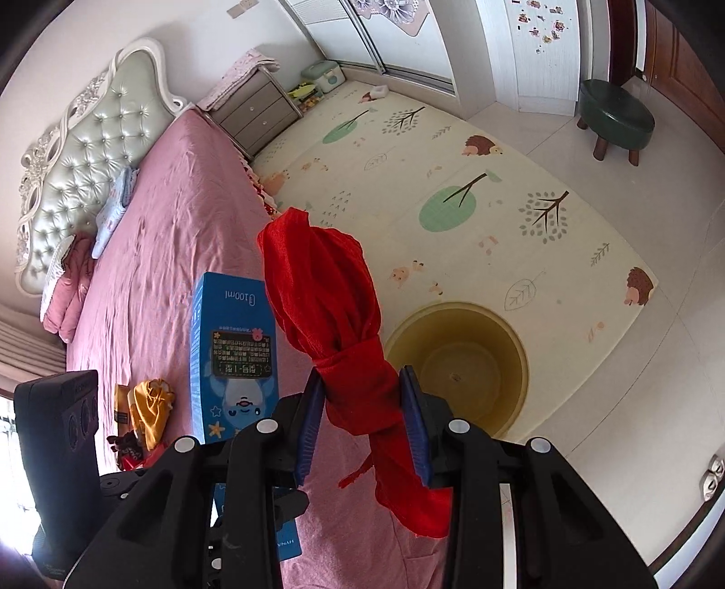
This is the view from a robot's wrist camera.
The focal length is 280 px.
**Question:** Would point <361, 180> be more than 65 centimeters from the camera in this shot? Return JSON.
**Answer:** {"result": true}

**Question:** Would point <494, 173> be more than 200 centimeters from the camera in this shot? Return JSON.
**Answer:** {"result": false}

**Question:** Would point <412, 191> be more than 58 centimeters from the camera in this shot? Return JSON.
**Answer:** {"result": true}

**Question:** Would point <254, 133> be more than 100 centimeters from the camera in this shot? Return JSON.
**Answer:** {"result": true}

**Question:** Would point <234, 400> be more than 20 centimeters from the camera in this shot? Return JSON.
**Answer:** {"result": false}

